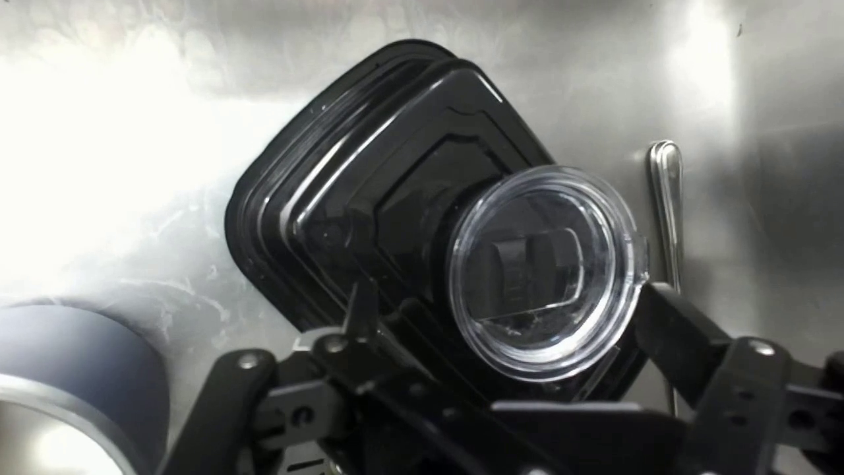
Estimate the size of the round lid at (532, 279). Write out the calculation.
Real size ≈ 8.6 cm
Opposite edges: (456, 319), (635, 227)
Apparent size = √((635 − 456)² + (319 − 227)²) = 201 px
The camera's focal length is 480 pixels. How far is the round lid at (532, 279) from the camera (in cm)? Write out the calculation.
Distance from the camera = focal length × real size / apparent size = 480 × 8.6 / 201 = 20.5 cm
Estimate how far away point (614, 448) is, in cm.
8.5
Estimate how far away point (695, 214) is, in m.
0.316
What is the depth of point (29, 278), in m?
0.188
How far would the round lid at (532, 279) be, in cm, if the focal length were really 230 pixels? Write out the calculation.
Distance from the camera = focal length × real size / apparent size = 230 × 8.6 / 201 = 9.8 cm
